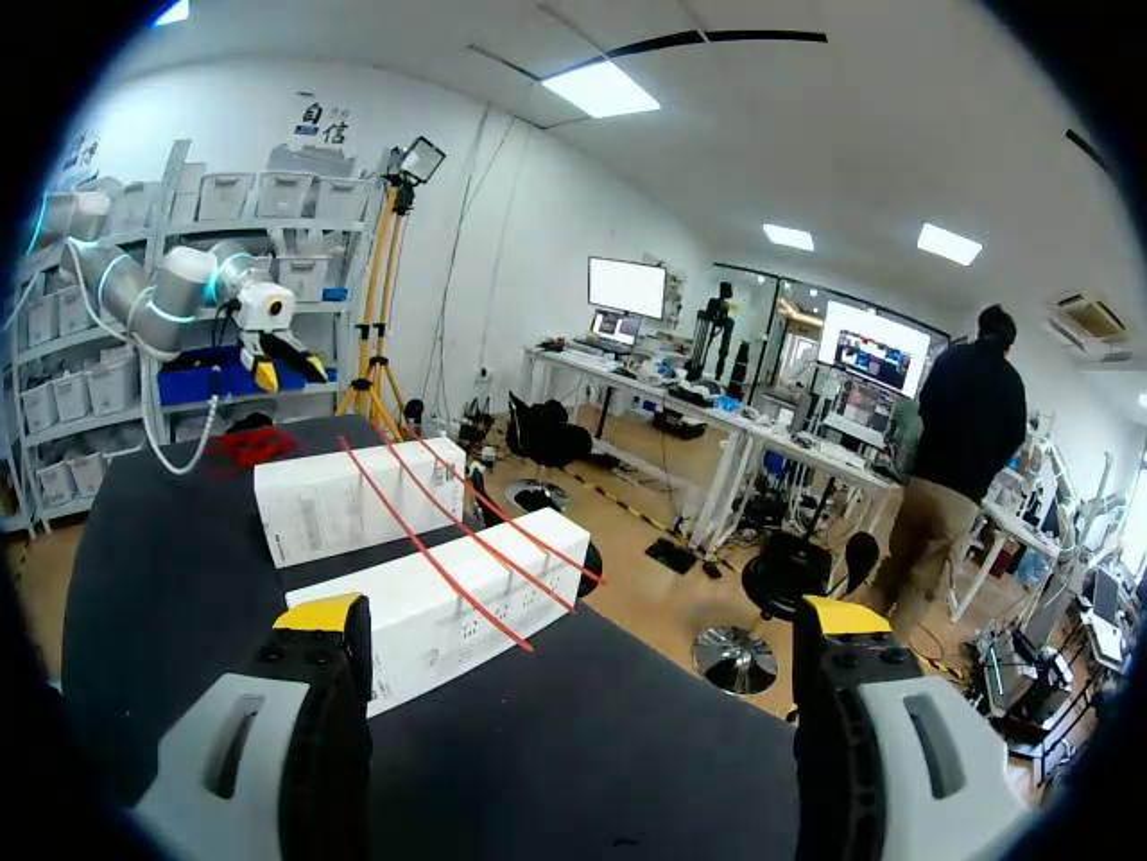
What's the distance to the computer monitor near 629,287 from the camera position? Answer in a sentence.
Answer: Looking through the camera, the computer monitor near 629,287 is about 239.7 cm away.
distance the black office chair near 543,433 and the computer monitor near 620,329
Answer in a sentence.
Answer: The distance from the black office chair near 543,433 to the computer monitor near 620,329 is 107.4 cm.
